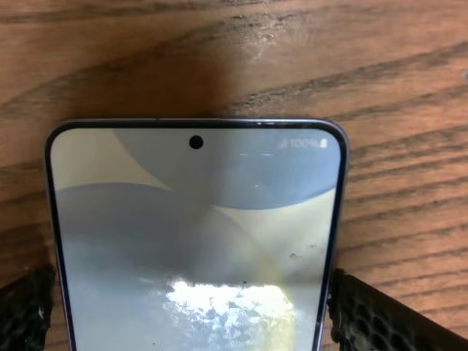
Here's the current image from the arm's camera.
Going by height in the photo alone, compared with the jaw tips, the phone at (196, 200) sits higher.
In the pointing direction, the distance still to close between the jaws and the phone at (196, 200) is 0.2 inches.
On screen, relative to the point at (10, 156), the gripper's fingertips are lower.
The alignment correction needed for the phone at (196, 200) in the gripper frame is 0.1 inches right and 1.1 inches up.
